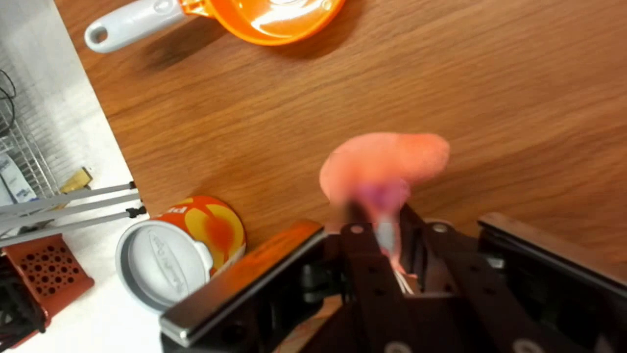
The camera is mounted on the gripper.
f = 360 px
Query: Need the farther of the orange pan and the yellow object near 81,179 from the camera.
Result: The yellow object
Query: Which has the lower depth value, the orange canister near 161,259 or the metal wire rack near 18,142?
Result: The orange canister
